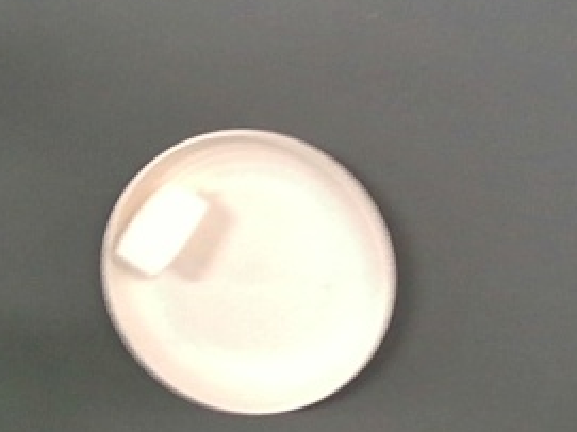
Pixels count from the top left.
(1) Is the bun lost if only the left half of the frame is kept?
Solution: no
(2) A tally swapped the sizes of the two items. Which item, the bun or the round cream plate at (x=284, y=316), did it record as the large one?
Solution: the bun
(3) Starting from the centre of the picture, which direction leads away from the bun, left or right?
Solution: right
